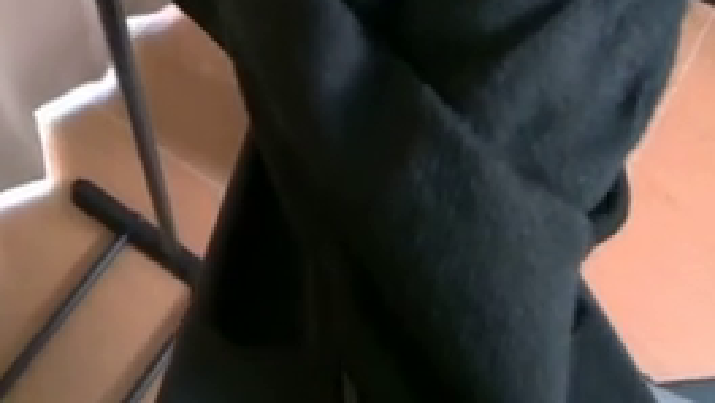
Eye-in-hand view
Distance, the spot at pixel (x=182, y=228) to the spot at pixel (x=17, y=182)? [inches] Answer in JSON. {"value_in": 10.3}
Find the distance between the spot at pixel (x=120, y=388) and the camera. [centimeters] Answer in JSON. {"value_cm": 124.9}
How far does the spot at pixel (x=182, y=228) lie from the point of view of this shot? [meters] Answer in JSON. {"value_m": 1.330}
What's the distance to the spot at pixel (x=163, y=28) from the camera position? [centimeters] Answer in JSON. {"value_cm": 148.9}
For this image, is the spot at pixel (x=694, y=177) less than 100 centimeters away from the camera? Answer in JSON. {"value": false}
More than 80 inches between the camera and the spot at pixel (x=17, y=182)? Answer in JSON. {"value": false}
